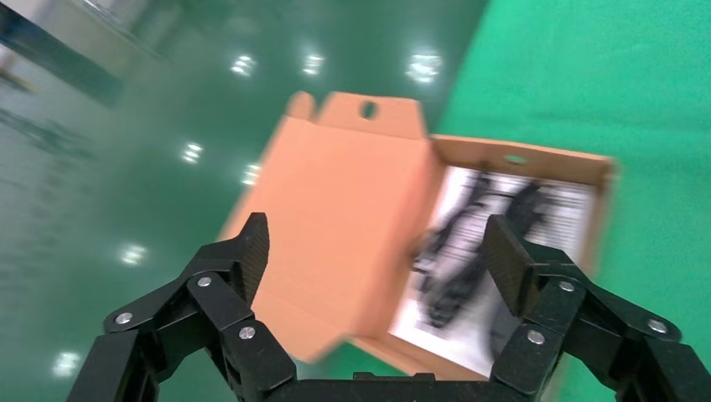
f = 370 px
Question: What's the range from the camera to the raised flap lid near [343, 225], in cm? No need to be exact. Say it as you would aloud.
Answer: Forty-three centimetres

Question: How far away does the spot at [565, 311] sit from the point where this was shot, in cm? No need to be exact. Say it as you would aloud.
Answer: Ten centimetres

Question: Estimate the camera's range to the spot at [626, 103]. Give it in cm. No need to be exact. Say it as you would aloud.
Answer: Thirty-eight centimetres

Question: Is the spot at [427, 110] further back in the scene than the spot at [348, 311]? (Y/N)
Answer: Y

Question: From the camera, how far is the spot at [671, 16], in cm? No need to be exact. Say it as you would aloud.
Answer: Thirty-nine centimetres

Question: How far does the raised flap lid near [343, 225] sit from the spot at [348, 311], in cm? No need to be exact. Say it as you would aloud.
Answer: Ten centimetres

